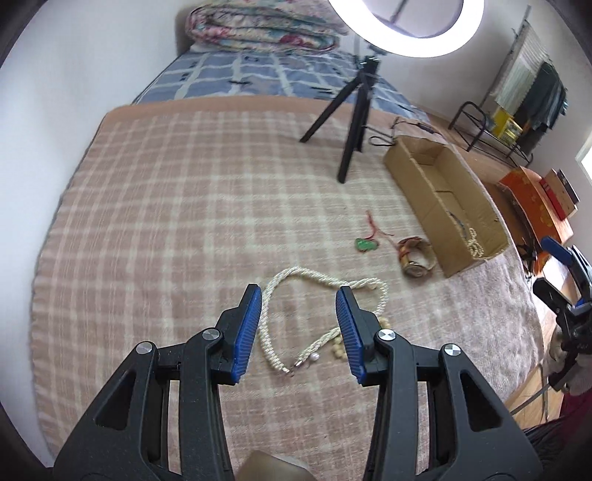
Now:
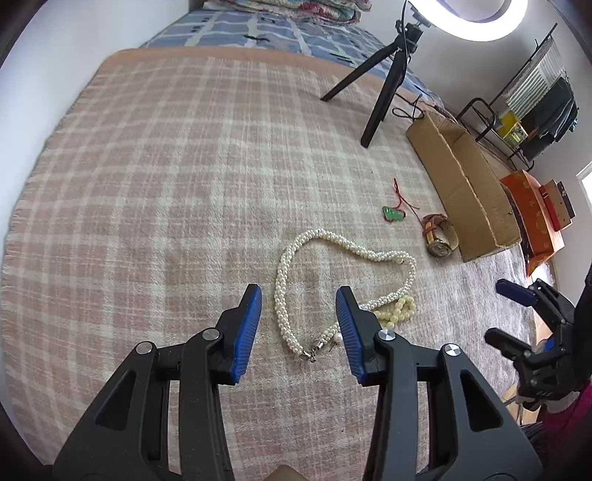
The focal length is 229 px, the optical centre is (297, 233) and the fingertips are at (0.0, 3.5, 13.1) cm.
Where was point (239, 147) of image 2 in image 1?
[225, 200]
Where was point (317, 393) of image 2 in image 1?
[299, 403]
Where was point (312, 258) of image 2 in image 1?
[289, 291]
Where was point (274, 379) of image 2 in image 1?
[261, 390]
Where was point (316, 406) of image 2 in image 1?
[299, 414]
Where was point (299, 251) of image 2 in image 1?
[278, 286]
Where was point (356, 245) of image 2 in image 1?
[328, 277]
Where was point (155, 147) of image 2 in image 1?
[156, 206]
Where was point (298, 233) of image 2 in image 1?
[276, 272]
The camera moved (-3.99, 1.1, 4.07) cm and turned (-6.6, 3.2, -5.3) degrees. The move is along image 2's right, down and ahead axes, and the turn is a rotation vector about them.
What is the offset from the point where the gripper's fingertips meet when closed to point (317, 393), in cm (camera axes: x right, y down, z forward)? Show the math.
In image 1: (299, 403)
Lens distortion: too large to triangulate
Depth by eye ≈ 15.6 cm
Right of the camera ≈ 1.7 cm
Down from the camera ≈ 13.3 cm
From the fingertips = (right, down, depth) - fingertips = (1.7, 13.3, 15.6) - (0.0, 3.5, 13.1) = (1.7, 9.8, 2.5) cm
Between the fingers? no
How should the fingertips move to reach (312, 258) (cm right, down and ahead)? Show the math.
In image 1: (289, 291)
Lens distortion: small
Without the rotation = (289, 291) rotated by (6.6, -3.2, 5.3) degrees = (272, 262)
Shift in x = 272 - 312 = -40 px
Pixels from centre = 272 - 297 = -25 px
Depth = (focal length · move right - pixels from centre · move ahead) / shift = (229 · (-3.99) - (-25) · 4.07) / (-40) = (-913.71 - (-101.75)) / (-40) = -811.96 / (-40) = 20.3 cm
Right of the camera = (x - centre x) · depth / focal length = (312 - 297) · 20.3 / 229 = 1.3 cm
Down from the camera = (y - centre y) · depth / focal length = (258 - 233) · 20.3 / 229 = 2.2 cm
From the fingertips = (right, down, depth) - fingertips = (1.3, 2.2, 20.3) - (0.0, 3.5, 13.1) = (1.3, -1.3, 7.2) cm
Between the fingers? no
